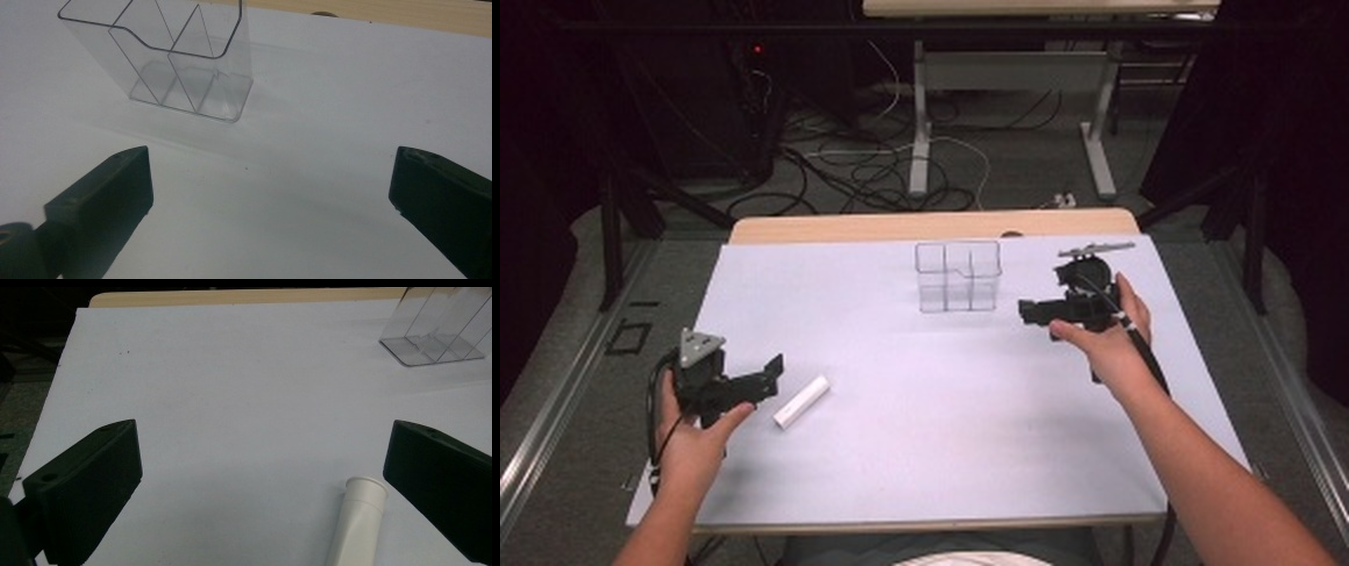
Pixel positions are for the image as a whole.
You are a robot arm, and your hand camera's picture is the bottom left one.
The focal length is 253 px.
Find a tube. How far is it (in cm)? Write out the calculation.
Position in the image: (360, 523)
Opposite edges: (338, 519), (379, 528)
Span in pixels = sqrt((379 - 338)**2 + (528 - 519)**2) = 42 px
Actual span ~ 2.4 cm
Distance = focal length * actual span / span in pixels = 253 * 2.4 / 42 = 14.5 cm
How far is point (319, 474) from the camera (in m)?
0.20
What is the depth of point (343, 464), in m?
0.20
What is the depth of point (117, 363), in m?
0.26
